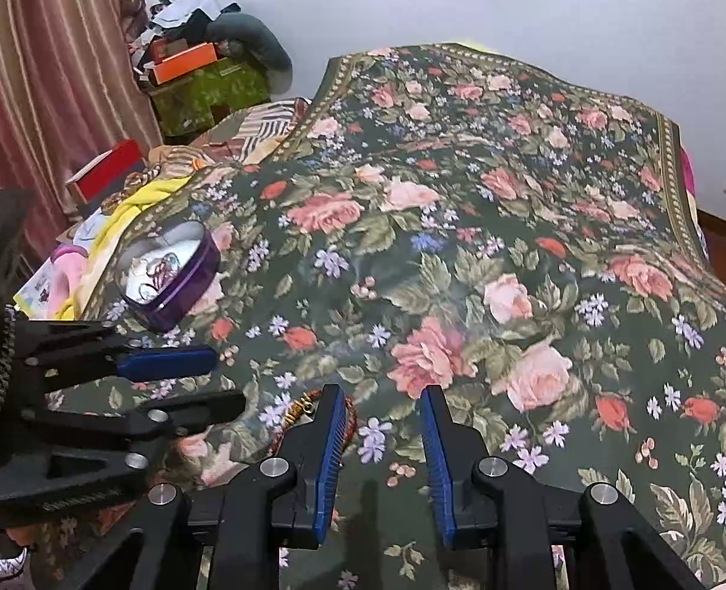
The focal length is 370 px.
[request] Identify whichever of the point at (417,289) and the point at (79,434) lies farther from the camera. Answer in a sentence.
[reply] The point at (417,289) sits farther back.
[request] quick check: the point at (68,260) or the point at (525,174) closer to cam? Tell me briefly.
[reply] the point at (525,174)
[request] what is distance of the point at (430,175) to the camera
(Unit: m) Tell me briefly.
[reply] Maybe 0.342 m.
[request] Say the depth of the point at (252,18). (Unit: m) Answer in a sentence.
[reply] It's about 1.259 m away.
